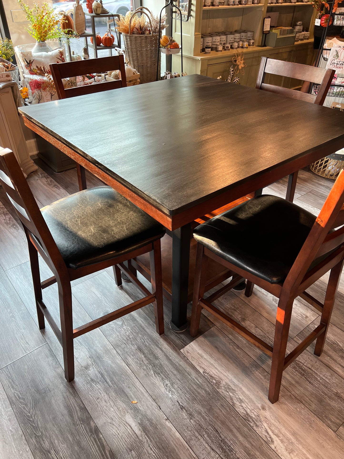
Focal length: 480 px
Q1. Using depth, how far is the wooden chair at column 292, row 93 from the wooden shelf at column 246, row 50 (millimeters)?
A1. 2173 millimeters.

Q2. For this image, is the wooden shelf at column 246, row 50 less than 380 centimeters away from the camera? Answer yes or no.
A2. No.

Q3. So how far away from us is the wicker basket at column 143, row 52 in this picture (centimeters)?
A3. 395.6 centimeters.

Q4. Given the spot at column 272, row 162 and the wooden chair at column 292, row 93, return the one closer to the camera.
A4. The spot at column 272, row 162.

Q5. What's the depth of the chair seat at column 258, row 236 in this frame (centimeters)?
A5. 205.7 centimeters.

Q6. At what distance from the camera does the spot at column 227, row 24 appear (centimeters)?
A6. 492.1 centimeters.

